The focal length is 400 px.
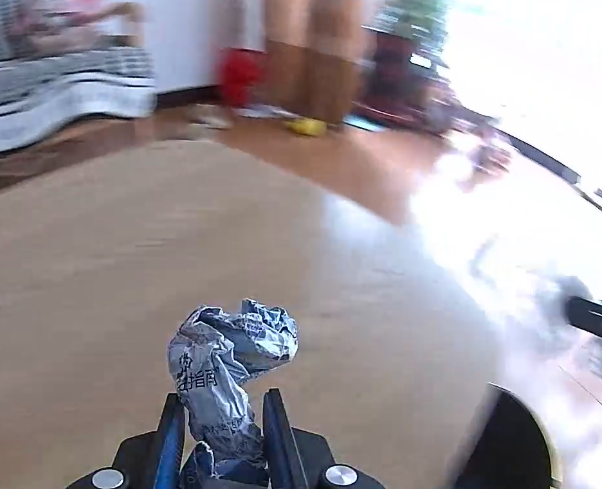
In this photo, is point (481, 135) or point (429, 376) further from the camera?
point (481, 135)

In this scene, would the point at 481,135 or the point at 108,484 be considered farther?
the point at 481,135

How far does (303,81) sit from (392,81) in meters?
0.635

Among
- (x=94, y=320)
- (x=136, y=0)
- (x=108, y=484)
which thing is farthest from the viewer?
(x=136, y=0)

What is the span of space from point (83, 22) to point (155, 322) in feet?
4.481

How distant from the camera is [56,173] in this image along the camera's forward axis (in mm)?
425

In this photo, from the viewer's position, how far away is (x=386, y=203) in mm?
1476

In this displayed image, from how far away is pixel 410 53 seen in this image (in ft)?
7.079

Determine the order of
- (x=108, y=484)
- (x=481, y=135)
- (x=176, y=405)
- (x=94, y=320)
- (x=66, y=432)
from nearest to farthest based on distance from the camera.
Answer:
(x=108, y=484), (x=176, y=405), (x=66, y=432), (x=94, y=320), (x=481, y=135)

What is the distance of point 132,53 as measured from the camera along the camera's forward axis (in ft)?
3.452

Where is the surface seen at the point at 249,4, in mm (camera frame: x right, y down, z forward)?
(-226, -1481, 2097)

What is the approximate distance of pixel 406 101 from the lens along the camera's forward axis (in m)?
2.406

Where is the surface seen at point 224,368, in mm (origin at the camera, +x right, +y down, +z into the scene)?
(-20, 34, 103)

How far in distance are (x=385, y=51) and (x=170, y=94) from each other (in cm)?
130.2

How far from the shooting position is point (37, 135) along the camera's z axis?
2.866ft

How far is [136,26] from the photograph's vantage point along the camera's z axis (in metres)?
1.052

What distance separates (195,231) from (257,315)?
255 millimetres

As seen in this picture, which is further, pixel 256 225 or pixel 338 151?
pixel 338 151

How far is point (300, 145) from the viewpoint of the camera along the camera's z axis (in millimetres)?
1810

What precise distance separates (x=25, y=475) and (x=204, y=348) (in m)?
0.158

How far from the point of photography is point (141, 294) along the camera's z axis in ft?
0.922

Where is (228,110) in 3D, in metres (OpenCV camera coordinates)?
(-0.380, -0.762, 2.122)

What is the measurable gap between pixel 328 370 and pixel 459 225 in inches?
53.50
